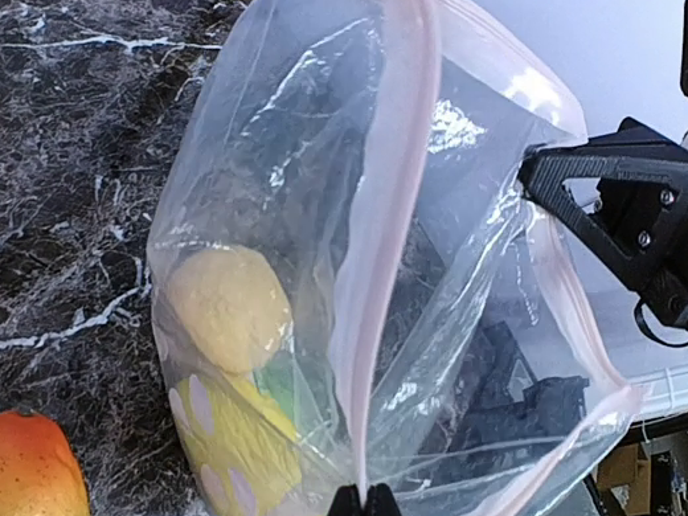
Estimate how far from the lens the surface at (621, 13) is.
43.8 centimeters
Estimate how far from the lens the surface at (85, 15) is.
35.5 centimeters
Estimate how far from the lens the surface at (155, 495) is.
25.9 centimeters
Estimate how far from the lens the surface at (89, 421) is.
25.0 centimeters
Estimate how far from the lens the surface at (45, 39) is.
31.6 centimeters
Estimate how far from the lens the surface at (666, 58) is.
43.1 centimeters
